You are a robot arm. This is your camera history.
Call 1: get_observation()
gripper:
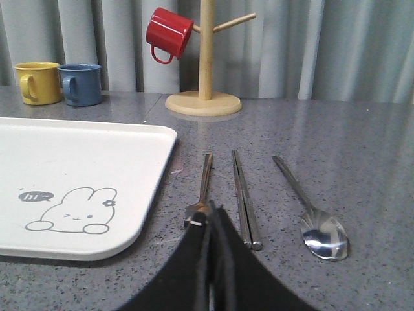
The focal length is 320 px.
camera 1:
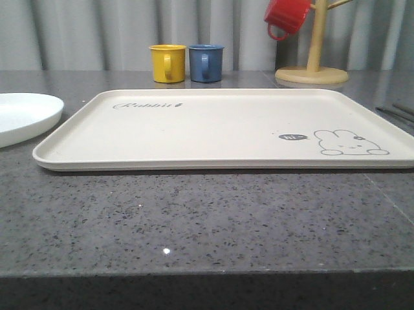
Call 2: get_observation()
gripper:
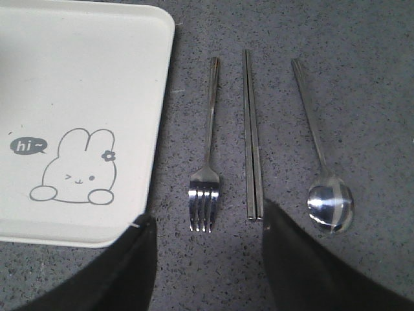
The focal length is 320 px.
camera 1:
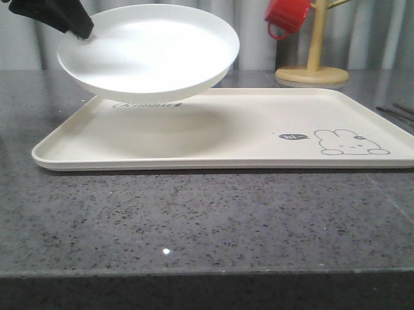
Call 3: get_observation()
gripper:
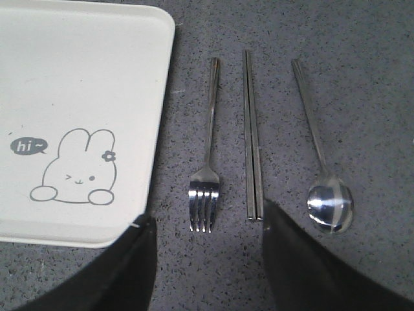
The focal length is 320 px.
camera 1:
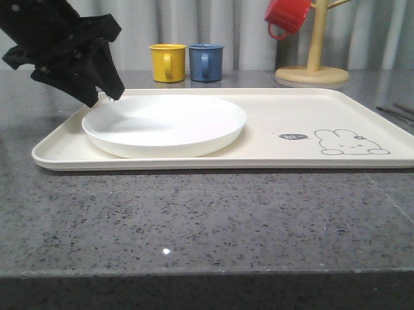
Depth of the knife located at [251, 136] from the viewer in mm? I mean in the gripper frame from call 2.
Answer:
Roughly 292 millimeters from the viewpoint.
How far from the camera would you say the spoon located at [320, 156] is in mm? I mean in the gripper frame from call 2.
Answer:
Looks like 281 millimeters.
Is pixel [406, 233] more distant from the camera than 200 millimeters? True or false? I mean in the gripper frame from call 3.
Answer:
true
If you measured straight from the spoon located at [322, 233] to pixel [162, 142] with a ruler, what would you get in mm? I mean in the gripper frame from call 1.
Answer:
My estimate is 242 millimeters.
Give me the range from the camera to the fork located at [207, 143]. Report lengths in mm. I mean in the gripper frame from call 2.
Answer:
I'd estimate 286 millimeters.
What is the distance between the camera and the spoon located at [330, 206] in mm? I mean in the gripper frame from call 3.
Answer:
About 258 millimeters from the camera.
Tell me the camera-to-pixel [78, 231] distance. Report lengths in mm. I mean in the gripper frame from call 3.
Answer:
It's 246 millimeters away.
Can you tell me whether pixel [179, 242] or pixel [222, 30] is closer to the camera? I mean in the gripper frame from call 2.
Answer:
Pixel [179, 242], it seems.
